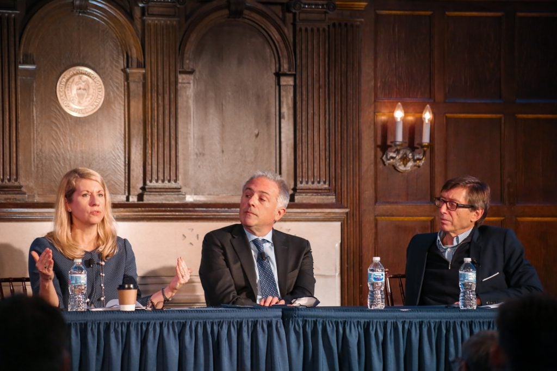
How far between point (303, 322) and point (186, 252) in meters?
4.97

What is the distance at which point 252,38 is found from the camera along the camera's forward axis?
37.7 ft

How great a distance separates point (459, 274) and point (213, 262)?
1283 millimetres

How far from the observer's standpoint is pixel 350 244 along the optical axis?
1146 cm

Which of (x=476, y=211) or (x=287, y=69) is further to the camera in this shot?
(x=287, y=69)

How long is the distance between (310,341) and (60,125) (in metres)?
5.56

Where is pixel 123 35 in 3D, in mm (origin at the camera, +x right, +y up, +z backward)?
(-1205, 1169, -11133)

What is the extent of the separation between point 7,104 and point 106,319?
17.3ft

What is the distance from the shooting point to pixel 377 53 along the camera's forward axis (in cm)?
1174

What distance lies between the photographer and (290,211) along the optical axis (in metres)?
11.0

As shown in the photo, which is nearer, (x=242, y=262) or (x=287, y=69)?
(x=242, y=262)

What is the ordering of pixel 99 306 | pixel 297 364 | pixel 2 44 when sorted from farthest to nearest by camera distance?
1. pixel 2 44
2. pixel 99 306
3. pixel 297 364

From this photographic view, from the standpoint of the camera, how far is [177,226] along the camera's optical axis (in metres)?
10.8

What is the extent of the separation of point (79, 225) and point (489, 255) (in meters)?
2.21

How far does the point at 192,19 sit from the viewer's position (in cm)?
1123

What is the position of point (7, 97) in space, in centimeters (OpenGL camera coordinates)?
(-204, 66, -1077)

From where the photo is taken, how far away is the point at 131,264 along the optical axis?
784 cm

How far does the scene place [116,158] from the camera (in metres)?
11.1

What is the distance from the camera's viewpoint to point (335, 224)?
11297mm

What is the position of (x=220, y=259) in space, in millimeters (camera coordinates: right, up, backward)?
(-306, -393, -7539)

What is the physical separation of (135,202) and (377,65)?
2.34 metres

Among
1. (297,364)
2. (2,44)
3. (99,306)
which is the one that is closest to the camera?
(297,364)

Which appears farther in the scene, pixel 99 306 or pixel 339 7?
pixel 339 7
